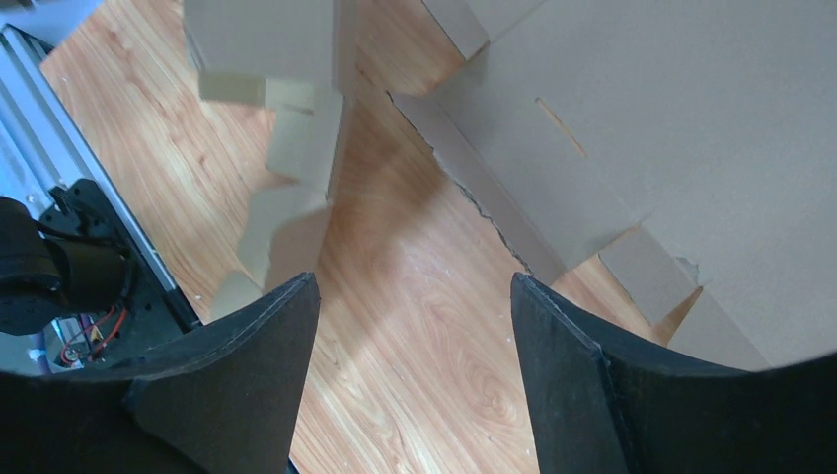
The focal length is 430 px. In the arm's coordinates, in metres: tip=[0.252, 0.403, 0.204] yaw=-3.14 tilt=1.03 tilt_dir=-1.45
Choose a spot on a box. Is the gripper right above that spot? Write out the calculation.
Box: at (629, 128)
Going straight down, the gripper lands at: (456, 289)
Error right in the picture ≈ 0.131 m
Error up in the picture ≈ 0.117 m
Picture right, in the arm's axes = (cos(yaw), sin(yaw)) = (cos(-3.14), sin(-3.14)) = (-1.000, -0.002)
Picture up, in the arm's axes = (-sin(yaw), cos(yaw)) = (0.002, -1.000)
Move = error right · picture right + error up · picture up = 0.131 · (-1.000, -0.002) + 0.117 · (0.002, -1.000) = (-0.131, -0.117) m
Target = tip + move = (0.252, 0.403) + (-0.131, -0.117) = (0.121, 0.286) m
Distance to move = √((-0.131)² + (-0.117)²) = 0.176 m
Lined up (within 0.02 m)? 0.176 ≥ 0.02, so no
